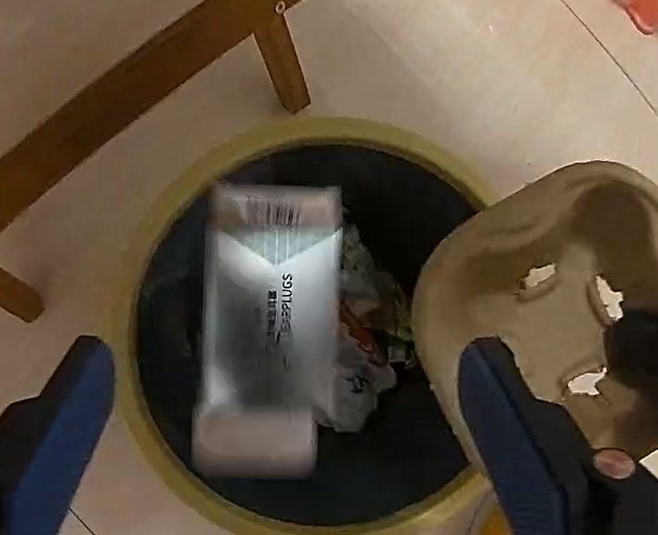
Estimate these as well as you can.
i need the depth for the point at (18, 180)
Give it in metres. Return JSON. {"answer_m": 0.349}
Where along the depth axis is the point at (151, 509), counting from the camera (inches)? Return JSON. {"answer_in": 19.8}
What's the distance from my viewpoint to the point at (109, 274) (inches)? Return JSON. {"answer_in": 20.1}
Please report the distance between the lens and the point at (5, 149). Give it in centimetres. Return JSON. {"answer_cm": 50.5}
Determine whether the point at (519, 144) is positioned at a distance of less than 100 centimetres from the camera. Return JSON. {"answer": true}
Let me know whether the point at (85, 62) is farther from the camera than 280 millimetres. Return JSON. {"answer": true}
